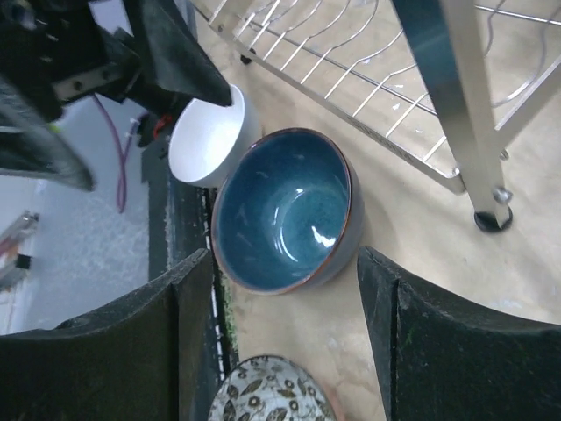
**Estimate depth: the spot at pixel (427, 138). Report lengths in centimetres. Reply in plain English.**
The estimated depth of the spot at pixel (427, 138) from the camera is 28.9 centimetres.

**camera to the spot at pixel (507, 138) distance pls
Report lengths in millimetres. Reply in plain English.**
The spot at pixel (507, 138) has a depth from the camera of 196 millimetres.

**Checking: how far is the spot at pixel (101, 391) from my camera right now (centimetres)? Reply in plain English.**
Looking through the camera, the spot at pixel (101, 391) is about 6.2 centimetres away.

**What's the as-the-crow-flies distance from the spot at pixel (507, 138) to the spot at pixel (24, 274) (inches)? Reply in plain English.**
The vector from the spot at pixel (507, 138) to the spot at pixel (24, 274) has a length of 34.5 inches.

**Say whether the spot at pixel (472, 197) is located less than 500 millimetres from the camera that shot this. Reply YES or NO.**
YES

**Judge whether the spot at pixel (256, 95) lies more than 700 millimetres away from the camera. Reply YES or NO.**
NO

